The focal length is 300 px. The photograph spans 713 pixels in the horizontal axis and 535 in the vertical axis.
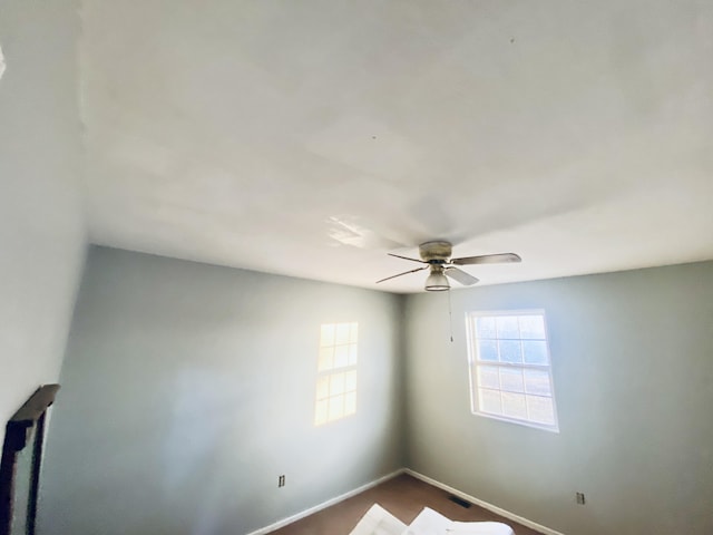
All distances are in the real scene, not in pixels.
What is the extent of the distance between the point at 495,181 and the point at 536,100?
1.60 feet

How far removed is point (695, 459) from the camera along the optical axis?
8.89ft

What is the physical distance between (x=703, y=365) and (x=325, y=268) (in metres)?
3.67

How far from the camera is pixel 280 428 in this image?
11.4 ft

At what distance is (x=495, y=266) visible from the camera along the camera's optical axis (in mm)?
3164

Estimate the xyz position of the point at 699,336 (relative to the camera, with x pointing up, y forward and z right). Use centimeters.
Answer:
(-64, 279, 319)

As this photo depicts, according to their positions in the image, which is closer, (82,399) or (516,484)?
(82,399)

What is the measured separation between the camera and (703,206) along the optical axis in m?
1.66

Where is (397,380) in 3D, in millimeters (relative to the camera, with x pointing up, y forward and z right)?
(-1877, 4969, 675)

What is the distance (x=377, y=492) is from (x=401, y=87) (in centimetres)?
486

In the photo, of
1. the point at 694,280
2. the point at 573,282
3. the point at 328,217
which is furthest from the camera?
the point at 573,282

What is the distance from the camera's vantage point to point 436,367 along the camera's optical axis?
466 cm

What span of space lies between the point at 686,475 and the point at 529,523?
5.33ft

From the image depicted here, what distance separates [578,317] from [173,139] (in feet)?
13.6

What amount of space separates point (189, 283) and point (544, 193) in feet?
10.1

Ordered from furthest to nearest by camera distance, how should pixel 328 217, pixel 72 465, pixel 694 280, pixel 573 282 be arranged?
1. pixel 573 282
2. pixel 694 280
3. pixel 72 465
4. pixel 328 217

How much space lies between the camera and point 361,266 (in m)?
3.19

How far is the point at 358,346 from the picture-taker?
4523 mm

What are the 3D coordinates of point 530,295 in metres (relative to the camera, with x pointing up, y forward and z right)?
(-0.37, 3.85, 2.24)

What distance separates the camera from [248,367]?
3324 mm

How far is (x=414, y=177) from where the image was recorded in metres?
1.40

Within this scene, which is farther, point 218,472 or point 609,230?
point 218,472

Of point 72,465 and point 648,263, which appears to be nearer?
point 72,465
